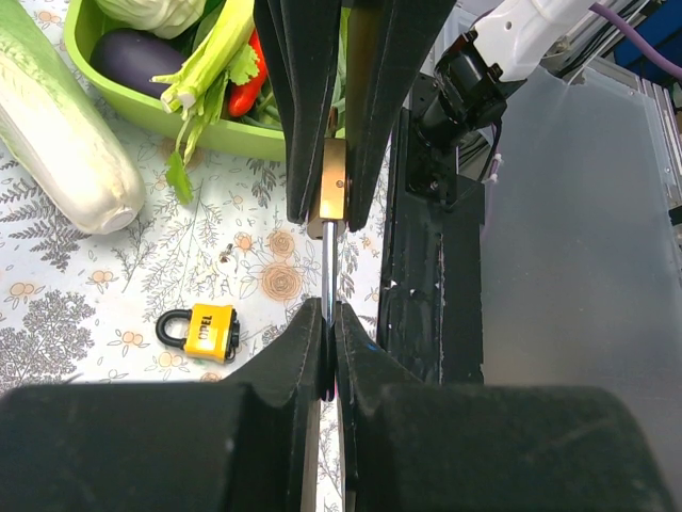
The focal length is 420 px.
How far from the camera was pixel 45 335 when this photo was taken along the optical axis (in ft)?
1.103

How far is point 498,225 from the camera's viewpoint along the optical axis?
0.549 m

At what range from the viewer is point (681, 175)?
29.35 inches

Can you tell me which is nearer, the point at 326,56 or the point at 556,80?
the point at 326,56

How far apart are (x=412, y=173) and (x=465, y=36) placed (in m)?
0.159

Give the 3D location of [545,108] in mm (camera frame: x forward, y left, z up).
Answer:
(674, -346, 247)

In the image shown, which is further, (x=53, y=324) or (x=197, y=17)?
(x=197, y=17)

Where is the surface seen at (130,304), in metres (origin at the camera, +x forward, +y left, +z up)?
(0.366, 0.178, -0.039)

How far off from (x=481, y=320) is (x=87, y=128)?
17.24 inches

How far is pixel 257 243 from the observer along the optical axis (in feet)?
1.395

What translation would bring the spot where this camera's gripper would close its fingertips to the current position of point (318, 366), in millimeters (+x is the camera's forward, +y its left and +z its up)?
(-46, 2, -8)

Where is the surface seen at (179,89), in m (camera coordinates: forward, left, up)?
(0.322, 0.119, 0.132)

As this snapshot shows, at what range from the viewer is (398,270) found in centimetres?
47.2

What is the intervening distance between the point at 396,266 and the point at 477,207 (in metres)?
0.156

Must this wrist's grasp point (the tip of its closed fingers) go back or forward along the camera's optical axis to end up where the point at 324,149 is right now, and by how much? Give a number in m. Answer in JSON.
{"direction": "back", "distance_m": 0.021}

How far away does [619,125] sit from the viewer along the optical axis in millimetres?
733

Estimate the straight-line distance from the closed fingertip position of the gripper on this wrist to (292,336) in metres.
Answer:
0.044

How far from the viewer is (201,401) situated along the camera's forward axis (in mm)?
34

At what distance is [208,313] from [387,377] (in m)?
0.304

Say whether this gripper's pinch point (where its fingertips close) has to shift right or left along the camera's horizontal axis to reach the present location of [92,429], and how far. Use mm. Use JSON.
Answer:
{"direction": "left", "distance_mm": 17}

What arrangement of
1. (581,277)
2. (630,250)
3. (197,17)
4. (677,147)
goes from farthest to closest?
(677,147) → (630,250) → (581,277) → (197,17)

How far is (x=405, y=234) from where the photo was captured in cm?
49.3

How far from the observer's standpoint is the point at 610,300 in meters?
0.574

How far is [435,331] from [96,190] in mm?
354

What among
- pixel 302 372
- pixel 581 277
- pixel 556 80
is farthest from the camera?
pixel 556 80

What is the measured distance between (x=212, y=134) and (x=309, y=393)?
1.160ft

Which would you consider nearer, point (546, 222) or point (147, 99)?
point (147, 99)
